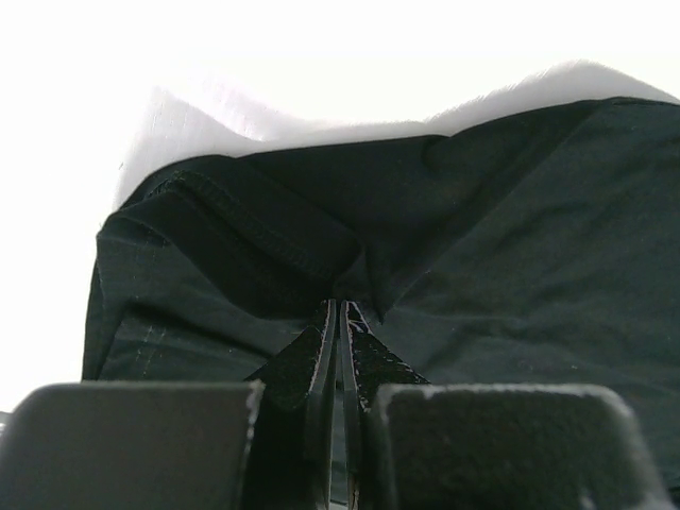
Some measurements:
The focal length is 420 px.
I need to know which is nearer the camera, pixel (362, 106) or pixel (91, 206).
pixel (362, 106)
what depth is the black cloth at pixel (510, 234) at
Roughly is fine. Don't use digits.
eighteen centimetres
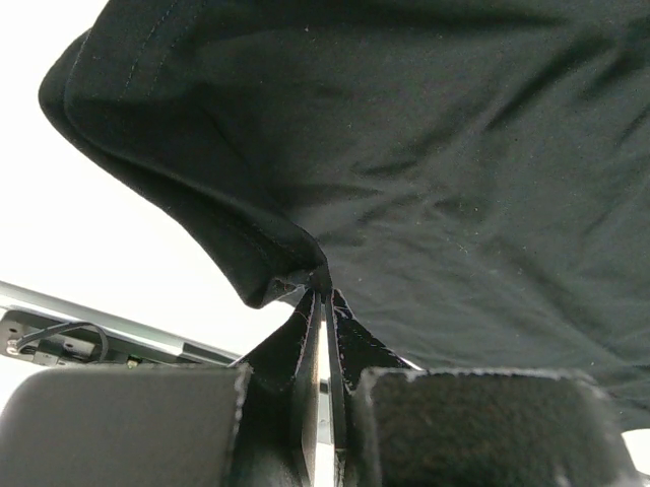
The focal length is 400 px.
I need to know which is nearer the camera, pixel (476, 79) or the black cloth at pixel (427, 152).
pixel (476, 79)
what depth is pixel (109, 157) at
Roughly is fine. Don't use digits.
sixteen centimetres
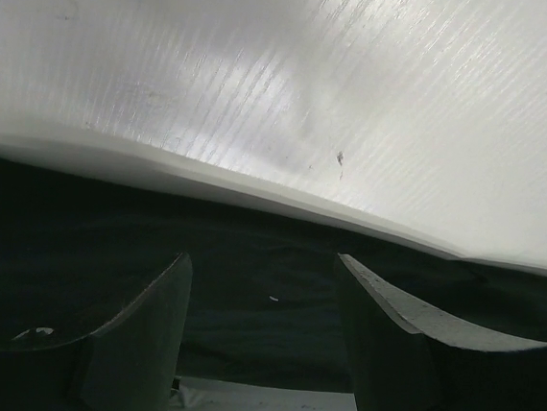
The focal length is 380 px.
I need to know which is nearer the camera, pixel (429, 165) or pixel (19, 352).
pixel (19, 352)
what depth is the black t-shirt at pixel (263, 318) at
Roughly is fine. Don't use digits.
twenty-seven centimetres
